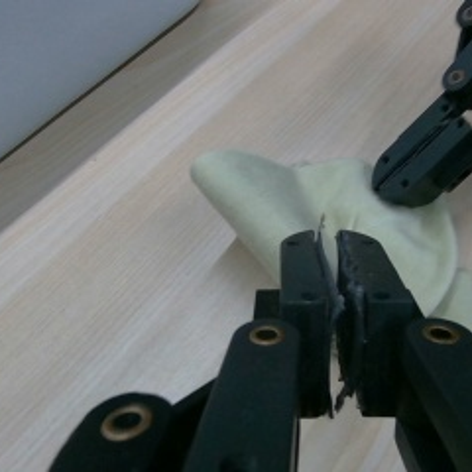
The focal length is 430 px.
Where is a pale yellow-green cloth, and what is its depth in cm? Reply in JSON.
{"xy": [274, 201], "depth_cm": 12.9}
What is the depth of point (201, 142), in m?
0.21
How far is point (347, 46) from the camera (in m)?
0.24
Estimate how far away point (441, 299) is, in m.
0.15
